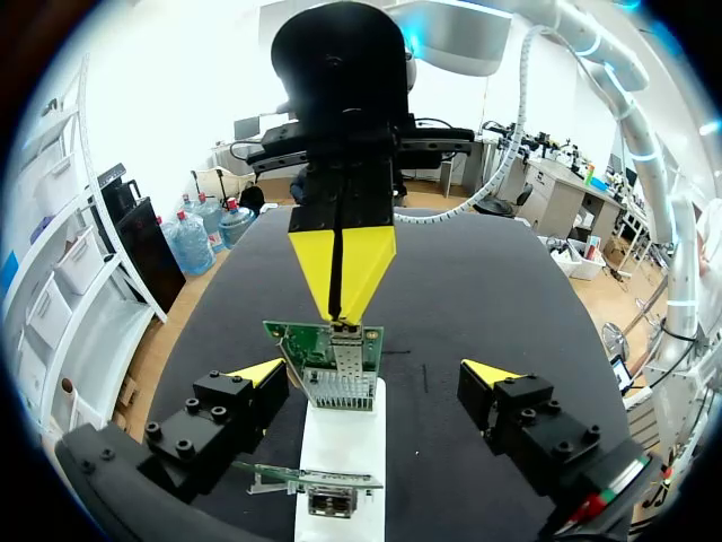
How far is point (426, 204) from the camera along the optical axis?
231.7 centimetres

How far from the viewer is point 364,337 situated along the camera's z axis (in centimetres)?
12.6

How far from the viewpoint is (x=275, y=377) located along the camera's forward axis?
89 mm

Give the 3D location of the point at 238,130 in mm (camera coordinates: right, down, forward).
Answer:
(-1426, -1554, 1886)

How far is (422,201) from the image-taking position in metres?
2.380

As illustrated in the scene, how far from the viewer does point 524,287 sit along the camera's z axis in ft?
1.167

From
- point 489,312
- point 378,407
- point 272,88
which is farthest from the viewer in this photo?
point 272,88

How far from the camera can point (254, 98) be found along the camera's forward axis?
2.065 m

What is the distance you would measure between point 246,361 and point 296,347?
0.567 ft

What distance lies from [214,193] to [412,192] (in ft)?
6.666

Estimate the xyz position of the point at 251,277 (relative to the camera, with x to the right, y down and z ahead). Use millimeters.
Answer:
(-202, 2, 359)

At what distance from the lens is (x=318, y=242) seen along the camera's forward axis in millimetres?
102

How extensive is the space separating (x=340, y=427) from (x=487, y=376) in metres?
0.176

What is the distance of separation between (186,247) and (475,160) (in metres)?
2.886

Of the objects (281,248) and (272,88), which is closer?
(281,248)

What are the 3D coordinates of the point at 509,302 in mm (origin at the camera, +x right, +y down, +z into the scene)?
(218, 41, 332)

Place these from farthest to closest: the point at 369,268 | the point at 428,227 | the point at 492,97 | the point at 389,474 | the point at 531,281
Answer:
the point at 492,97 → the point at 428,227 → the point at 531,281 → the point at 389,474 → the point at 369,268

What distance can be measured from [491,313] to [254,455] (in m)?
0.354

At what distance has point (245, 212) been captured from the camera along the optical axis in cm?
133.8

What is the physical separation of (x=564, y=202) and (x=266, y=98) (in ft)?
10.805

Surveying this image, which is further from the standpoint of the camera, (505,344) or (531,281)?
(531,281)

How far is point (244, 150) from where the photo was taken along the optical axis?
2.447 metres

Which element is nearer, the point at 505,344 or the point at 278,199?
the point at 505,344
